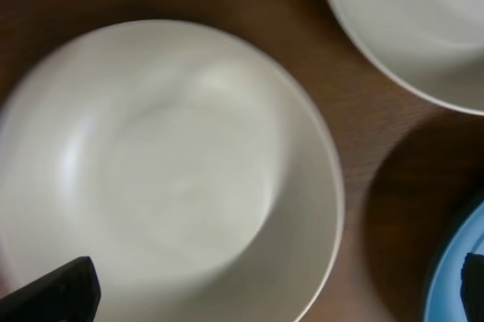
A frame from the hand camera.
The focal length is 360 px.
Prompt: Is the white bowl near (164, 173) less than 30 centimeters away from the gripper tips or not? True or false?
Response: true

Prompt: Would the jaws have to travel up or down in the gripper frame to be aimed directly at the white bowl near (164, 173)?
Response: down

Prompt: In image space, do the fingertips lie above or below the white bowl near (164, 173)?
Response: below

